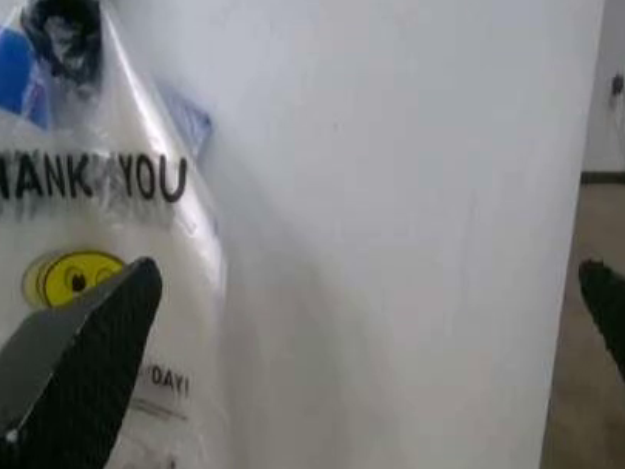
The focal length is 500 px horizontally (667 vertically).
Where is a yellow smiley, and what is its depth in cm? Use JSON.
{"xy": [57, 278], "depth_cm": 48.2}
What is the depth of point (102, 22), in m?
0.423
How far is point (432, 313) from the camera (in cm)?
55.5
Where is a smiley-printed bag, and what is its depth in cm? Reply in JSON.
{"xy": [39, 170], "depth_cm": 46.0}
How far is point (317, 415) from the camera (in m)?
0.575
